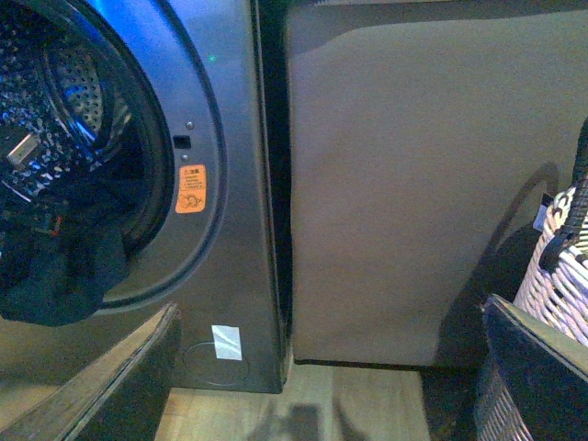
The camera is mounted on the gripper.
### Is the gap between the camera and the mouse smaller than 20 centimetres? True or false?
I don't see the mouse anywhere in the frame.

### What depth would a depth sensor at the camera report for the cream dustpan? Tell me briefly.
This photo doesn't show any cream dustpan.

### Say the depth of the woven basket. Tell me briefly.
The woven basket lies at roughly 30.3 centimetres from the camera.

